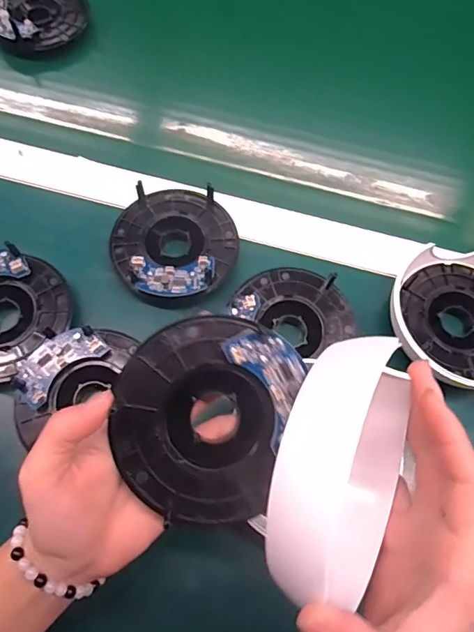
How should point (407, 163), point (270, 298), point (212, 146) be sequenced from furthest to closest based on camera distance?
1. point (407, 163)
2. point (212, 146)
3. point (270, 298)

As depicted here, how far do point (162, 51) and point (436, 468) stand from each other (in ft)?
3.576

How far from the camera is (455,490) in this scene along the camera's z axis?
0.628ft

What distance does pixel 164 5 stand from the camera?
0.968m

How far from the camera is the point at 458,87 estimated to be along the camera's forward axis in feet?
3.291

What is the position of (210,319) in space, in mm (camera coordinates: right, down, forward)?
(-13, 2, 236)

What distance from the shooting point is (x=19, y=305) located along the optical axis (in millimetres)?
360

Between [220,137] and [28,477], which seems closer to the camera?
[28,477]

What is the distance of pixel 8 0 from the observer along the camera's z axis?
49.0 cm

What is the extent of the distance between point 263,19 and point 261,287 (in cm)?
91.5

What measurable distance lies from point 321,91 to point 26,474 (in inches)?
43.64

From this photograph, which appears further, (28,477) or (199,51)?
(199,51)

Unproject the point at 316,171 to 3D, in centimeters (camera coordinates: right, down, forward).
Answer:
(7.5, -13.5, 43.7)

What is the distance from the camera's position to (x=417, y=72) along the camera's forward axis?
101.7 cm

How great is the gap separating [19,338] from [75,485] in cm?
17.2

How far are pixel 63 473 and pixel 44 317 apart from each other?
176 millimetres

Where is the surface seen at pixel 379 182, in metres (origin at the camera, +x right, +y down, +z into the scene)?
(0.135, -0.127, 0.441)

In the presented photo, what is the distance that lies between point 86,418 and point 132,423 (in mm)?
32

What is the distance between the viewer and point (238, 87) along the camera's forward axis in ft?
3.741

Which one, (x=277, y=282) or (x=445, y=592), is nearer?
(x=445, y=592)

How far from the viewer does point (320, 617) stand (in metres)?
0.151

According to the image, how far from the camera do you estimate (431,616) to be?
6.99 inches

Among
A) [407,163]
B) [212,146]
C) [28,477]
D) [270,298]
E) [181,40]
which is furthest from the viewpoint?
[407,163]
